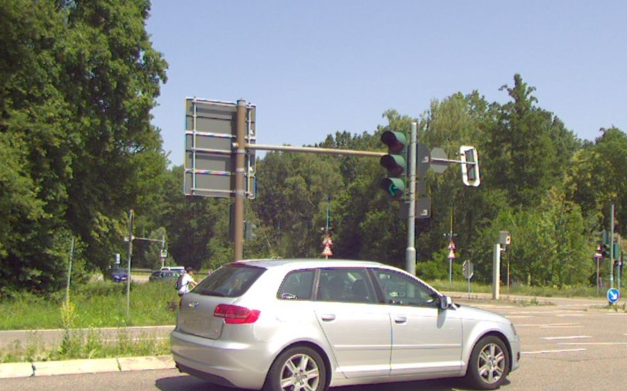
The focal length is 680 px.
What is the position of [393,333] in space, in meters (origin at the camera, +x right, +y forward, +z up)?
(0.83, 7.07, -1.39)

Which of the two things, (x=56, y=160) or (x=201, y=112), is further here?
(x=56, y=160)

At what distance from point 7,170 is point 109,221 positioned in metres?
10.0

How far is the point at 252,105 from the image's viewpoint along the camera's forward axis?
22207 millimetres

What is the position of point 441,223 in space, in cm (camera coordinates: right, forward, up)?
(1455, 7894, -314)

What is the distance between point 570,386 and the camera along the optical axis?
7762 millimetres

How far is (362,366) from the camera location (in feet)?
22.4

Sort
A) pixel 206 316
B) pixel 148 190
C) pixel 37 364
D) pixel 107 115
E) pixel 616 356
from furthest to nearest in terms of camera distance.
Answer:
pixel 148 190, pixel 107 115, pixel 616 356, pixel 37 364, pixel 206 316

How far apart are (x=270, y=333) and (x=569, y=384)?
3919 mm

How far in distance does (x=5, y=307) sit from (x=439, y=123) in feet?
219

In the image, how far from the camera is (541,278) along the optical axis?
58.1m

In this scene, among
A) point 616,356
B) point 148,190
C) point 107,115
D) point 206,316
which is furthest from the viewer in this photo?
point 148,190

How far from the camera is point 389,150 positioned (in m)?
11.3

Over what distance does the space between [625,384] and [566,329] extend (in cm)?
818

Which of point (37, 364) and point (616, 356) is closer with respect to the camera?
point (37, 364)

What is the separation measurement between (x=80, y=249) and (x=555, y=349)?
82.1ft

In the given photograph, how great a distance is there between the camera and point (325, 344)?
6570 mm

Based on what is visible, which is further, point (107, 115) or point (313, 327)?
point (107, 115)

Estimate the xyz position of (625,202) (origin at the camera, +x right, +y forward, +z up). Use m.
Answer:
(36.08, 81.70, -0.97)

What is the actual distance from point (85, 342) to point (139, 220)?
26685mm

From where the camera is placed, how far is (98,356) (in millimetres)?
8078

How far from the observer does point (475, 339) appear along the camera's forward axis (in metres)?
7.80

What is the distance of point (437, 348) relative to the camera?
7353mm
